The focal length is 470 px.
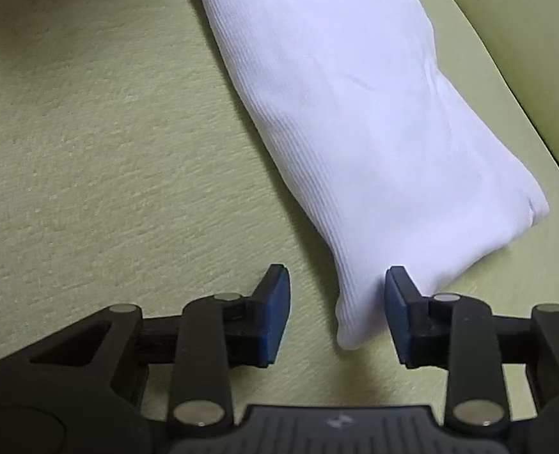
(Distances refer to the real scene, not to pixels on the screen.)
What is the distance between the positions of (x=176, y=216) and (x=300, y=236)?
49mm

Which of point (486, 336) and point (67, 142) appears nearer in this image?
point (486, 336)

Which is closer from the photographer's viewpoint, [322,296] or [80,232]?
[80,232]

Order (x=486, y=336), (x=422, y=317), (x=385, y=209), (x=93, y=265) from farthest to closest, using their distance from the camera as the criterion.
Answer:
(x=385, y=209) → (x=93, y=265) → (x=422, y=317) → (x=486, y=336)

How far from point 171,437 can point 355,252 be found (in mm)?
119

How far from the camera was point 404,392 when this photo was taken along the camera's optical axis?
186 mm

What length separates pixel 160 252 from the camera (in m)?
0.158

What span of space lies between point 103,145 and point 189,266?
2.02 inches

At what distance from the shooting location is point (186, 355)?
0.079 metres

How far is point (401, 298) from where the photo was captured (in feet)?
0.383

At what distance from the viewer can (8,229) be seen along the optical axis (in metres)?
0.134

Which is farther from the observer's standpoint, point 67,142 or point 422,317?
point 67,142

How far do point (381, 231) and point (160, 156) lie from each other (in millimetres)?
84

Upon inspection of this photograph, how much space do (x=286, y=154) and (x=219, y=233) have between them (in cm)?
3.9

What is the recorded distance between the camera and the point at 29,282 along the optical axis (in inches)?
5.24

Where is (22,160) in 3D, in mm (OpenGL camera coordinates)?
(-86, 19, -142)

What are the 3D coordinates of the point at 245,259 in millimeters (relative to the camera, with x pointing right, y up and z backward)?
(-12, -12, -174)

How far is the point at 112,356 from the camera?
75 millimetres

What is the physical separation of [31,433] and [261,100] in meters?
0.155

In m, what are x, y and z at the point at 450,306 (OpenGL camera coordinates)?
(0.037, -0.018, -0.099)

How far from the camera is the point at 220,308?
9.9cm

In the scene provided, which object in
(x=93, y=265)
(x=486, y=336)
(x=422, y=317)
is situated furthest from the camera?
(x=93, y=265)

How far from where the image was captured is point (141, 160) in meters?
0.164
